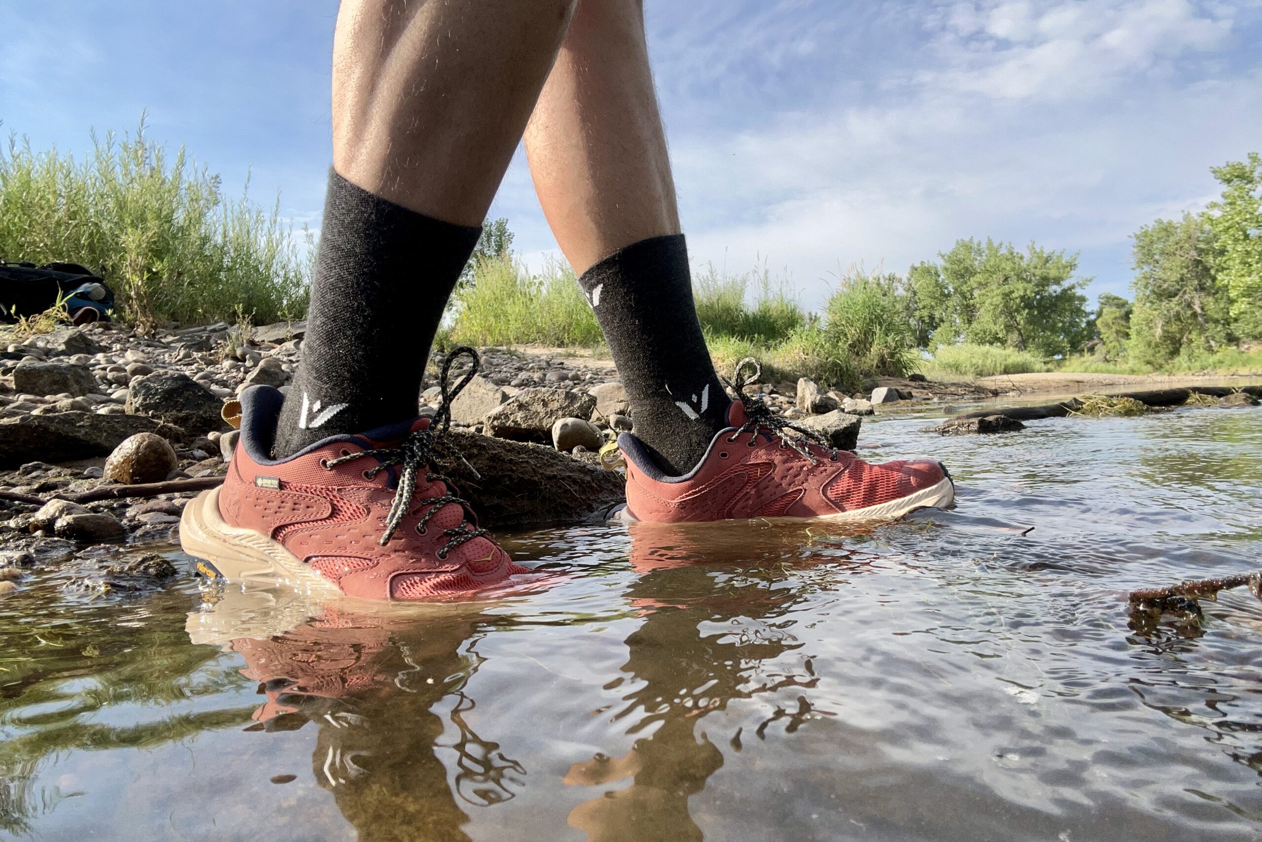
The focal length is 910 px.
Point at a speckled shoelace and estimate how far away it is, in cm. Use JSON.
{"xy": [426, 457], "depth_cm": 61.0}
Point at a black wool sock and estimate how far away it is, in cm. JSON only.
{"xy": [368, 316], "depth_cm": 57.0}
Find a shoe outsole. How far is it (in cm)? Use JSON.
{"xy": [871, 513], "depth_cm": 75.2}
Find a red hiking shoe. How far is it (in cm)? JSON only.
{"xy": [343, 513], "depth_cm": 58.6}
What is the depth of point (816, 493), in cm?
76.3
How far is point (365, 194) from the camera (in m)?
0.556
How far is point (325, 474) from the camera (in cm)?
59.0
